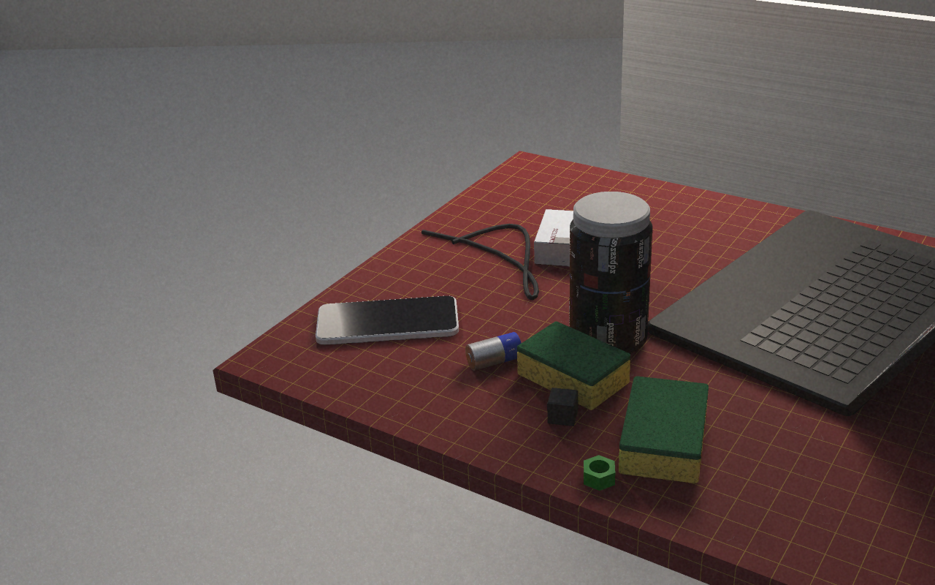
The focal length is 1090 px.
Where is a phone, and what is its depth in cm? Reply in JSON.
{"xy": [387, 320], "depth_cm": 112.5}
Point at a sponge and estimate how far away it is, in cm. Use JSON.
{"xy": [664, 429], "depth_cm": 91.3}
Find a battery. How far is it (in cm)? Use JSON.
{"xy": [492, 351], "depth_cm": 104.5}
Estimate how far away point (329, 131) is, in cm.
399.0
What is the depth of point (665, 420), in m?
0.92
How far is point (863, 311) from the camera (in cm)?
109.1
